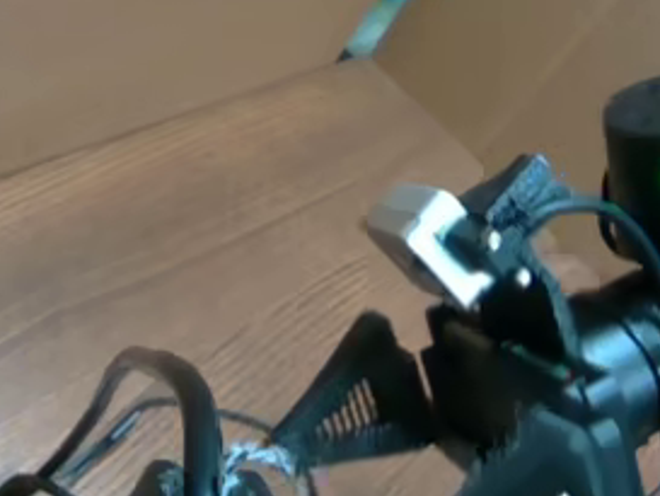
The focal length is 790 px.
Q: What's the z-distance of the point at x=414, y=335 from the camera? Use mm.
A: The depth is 873 mm.
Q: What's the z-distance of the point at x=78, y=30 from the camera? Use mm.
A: The depth is 661 mm.
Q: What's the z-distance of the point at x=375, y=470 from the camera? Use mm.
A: The depth is 737 mm.
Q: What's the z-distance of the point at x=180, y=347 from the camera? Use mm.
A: The depth is 719 mm.
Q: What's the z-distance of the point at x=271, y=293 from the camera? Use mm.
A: The depth is 809 mm.
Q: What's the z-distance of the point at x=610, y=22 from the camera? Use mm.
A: The depth is 966 mm.
